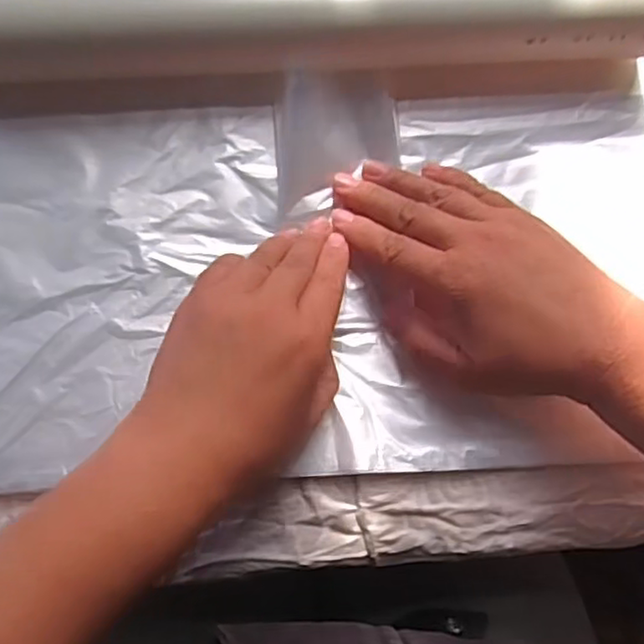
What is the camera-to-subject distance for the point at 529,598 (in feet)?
1.405

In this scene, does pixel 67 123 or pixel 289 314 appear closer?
pixel 289 314

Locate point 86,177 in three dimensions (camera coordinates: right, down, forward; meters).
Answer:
(-0.120, -0.073, 0.328)

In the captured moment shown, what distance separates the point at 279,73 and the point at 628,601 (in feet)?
1.505

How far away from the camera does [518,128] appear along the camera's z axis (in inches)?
14.10

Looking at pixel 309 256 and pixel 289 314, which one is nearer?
pixel 289 314

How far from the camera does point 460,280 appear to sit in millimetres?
294

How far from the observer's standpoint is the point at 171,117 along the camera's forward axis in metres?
0.339

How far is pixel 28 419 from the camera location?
11.78 inches

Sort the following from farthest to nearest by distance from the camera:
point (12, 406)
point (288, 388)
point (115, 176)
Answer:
point (115, 176), point (12, 406), point (288, 388)

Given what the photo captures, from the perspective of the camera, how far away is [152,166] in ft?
1.092

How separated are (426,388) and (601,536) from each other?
0.376 ft

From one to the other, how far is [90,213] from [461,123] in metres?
0.200

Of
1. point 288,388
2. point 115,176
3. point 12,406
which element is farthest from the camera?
point 115,176

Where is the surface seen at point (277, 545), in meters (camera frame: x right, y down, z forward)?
(-0.022, 0.109, 0.312)

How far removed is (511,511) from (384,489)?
0.211 ft

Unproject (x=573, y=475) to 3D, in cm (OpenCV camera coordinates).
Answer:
(12.4, 7.6, 32.9)

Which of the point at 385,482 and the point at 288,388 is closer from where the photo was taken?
the point at 288,388

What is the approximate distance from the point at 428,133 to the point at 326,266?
0.102 metres

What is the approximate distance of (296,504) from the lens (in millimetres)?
314

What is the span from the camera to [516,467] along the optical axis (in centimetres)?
32.6

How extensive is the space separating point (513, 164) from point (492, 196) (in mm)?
44

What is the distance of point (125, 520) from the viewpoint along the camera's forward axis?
0.232m
